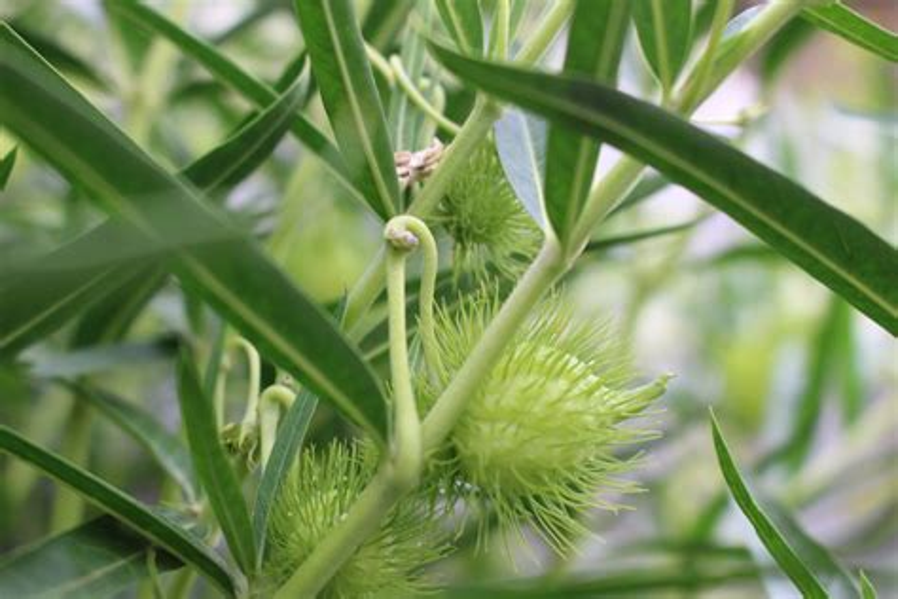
Query: Do you know how wide the spiky seed pod at (x=540, y=419) is? Round it.
Result: 4 centimeters
Query: From this vantage point, how far off is the narrow green leaf at (x=215, y=467)? Round it.
Result: 37 centimeters
Query: Distance, the narrow green leaf at (x=215, y=467) to the curved stem at (x=425, y=287)? Round it.
Result: 5 centimeters
